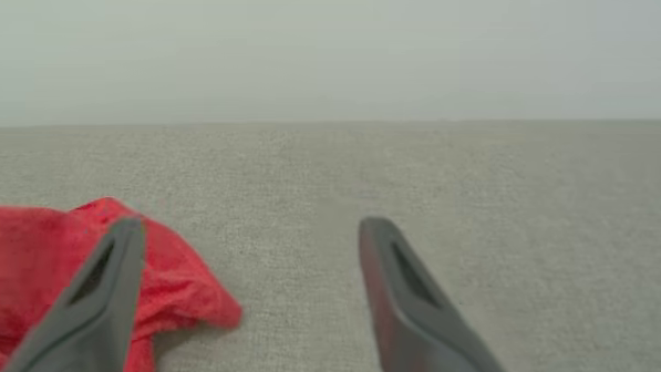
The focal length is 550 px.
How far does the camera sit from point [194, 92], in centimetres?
About 60.5 centimetres.
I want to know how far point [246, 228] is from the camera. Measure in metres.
Somewhere near 0.323 metres.
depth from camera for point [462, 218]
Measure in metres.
It's roughly 0.336 metres from the lens.
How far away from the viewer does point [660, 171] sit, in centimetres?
It's about 39.0 centimetres away.
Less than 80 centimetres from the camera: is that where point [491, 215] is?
Yes
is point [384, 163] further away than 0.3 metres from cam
Yes
